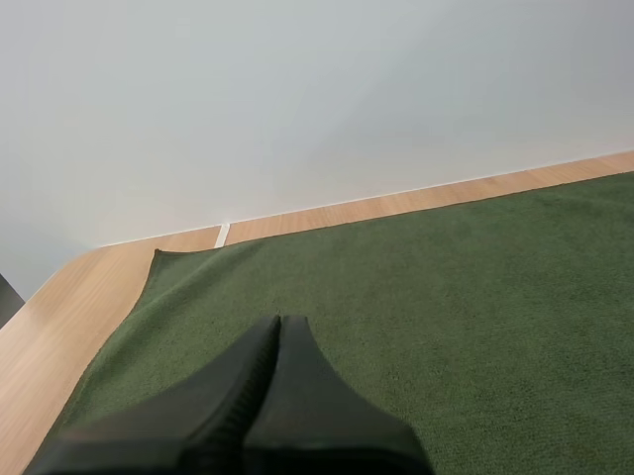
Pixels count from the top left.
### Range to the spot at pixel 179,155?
45.5 cm.

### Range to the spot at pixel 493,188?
45.4 cm.

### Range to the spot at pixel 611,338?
24.9 cm.

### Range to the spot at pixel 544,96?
42.8 cm.

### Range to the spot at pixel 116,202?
48.5 cm.

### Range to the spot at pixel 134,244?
50.4 cm.

